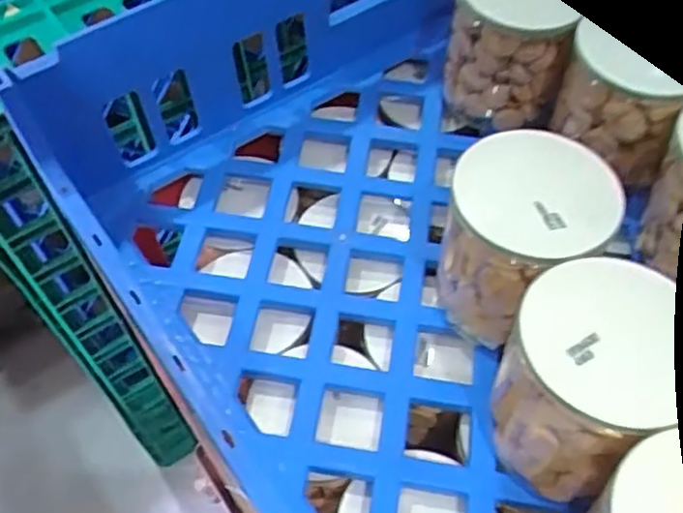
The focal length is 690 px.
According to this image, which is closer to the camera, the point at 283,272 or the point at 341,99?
the point at 283,272

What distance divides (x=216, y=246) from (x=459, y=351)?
0.208 metres

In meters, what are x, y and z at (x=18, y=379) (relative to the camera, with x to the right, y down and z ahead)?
(-0.573, 0.219, 1.221)

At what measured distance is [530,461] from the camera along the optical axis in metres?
0.407

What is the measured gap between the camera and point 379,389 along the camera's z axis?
1.524 ft

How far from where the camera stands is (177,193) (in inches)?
22.88

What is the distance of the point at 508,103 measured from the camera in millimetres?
572

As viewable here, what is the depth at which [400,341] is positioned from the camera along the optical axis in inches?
19.16

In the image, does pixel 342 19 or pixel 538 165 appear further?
pixel 342 19

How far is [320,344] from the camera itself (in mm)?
481

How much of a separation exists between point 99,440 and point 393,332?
84.1cm

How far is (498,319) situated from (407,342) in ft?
0.226

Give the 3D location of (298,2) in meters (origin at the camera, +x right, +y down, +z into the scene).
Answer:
(-0.042, -0.245, 0.664)

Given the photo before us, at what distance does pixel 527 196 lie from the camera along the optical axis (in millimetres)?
415

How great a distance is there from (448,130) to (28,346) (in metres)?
0.908

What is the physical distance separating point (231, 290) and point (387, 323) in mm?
117

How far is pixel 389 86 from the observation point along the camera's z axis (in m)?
0.627

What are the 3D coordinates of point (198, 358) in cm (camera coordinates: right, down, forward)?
(-10.0, 7.2, 48.2)

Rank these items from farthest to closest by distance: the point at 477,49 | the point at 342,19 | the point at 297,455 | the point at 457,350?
the point at 342,19 → the point at 477,49 → the point at 457,350 → the point at 297,455

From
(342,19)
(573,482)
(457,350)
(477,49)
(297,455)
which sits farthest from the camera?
(342,19)

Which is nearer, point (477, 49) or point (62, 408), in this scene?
point (477, 49)

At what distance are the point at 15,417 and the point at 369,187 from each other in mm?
926

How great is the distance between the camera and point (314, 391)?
45.8 centimetres
